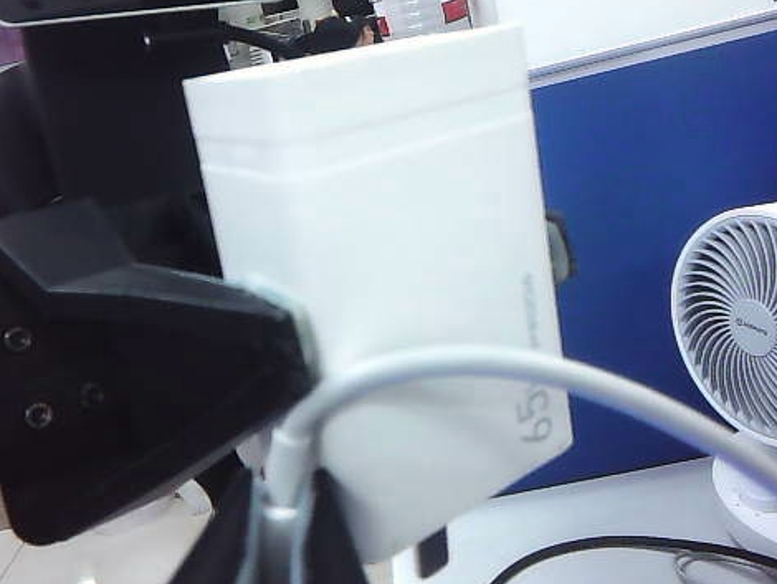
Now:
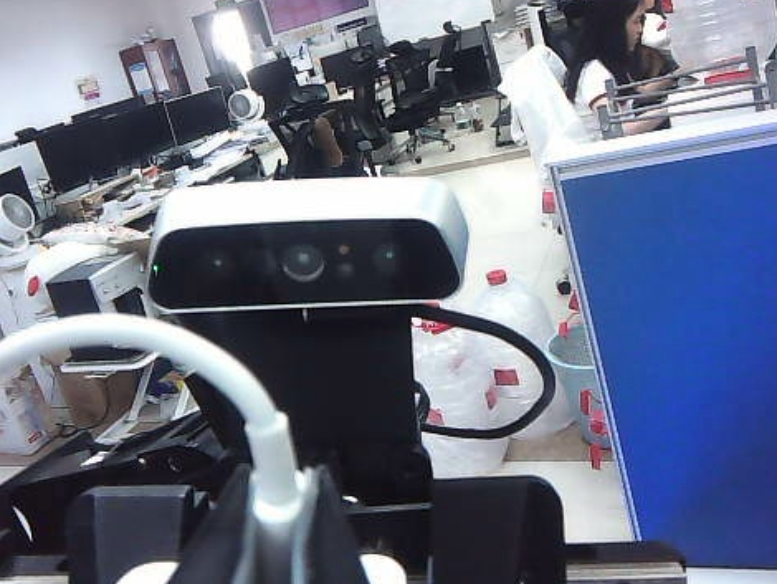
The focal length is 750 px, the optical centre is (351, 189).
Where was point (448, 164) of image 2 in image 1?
hidden
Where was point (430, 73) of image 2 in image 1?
hidden
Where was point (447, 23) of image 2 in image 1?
hidden
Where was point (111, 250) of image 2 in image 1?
out of view
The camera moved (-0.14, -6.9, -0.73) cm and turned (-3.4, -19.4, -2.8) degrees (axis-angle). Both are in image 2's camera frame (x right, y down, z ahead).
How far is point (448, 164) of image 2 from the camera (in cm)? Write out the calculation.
In image 1: hidden, so can't triangulate
Estimated depth ≈ 473.8 cm
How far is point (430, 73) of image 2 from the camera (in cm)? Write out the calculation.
In image 1: hidden, so can't triangulate
Estimated depth ≈ 546.5 cm
